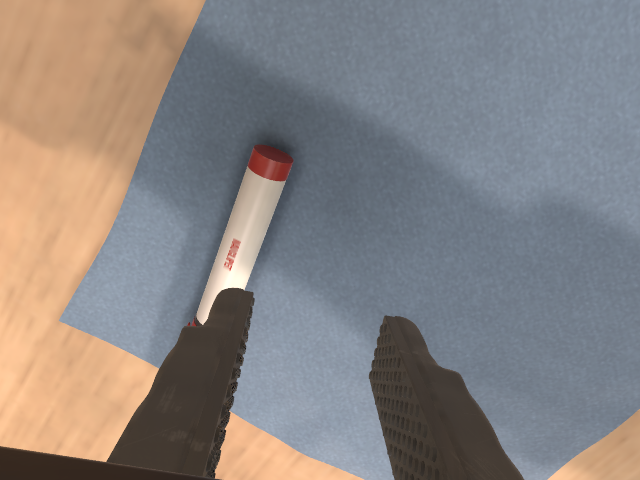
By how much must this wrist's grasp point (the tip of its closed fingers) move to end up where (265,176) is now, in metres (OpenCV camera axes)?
(-0.019, -0.057, 0.037)

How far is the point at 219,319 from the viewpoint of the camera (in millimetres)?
149

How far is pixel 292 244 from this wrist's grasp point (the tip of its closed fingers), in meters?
0.074

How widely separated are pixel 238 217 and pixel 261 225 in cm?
1.0

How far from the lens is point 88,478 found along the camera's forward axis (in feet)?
0.216

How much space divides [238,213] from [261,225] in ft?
0.035

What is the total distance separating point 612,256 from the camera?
236mm

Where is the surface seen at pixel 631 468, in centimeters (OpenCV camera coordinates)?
(15.9, 11.7, 28.1)

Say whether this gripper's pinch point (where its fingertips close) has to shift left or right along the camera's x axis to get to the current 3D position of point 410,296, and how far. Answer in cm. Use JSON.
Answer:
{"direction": "right", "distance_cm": 4.4}

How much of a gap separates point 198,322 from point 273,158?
86 millimetres

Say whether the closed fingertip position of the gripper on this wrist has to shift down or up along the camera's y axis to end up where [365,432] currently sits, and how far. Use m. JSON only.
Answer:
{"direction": "down", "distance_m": 0.069}

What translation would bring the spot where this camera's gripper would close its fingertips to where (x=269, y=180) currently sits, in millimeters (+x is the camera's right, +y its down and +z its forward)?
(-18, -56, 38)

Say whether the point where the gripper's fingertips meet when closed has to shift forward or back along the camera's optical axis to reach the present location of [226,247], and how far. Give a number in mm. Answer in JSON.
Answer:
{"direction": "forward", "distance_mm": 53}

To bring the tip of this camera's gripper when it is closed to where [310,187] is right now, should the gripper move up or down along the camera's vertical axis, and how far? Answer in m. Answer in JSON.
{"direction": "up", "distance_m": 0.055}

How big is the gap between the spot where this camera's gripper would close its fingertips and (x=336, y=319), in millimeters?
80

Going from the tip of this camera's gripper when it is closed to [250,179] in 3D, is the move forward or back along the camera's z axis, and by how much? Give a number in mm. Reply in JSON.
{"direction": "forward", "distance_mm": 40}

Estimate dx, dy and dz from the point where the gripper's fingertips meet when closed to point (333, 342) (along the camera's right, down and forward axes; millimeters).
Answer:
(9, 18, 85)

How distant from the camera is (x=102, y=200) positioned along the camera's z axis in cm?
25.1

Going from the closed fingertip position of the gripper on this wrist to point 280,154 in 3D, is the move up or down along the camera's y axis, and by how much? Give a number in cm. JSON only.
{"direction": "up", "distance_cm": 6.7}

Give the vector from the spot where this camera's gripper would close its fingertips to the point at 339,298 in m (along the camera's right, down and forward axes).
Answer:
(0.012, -0.005, 0.075)
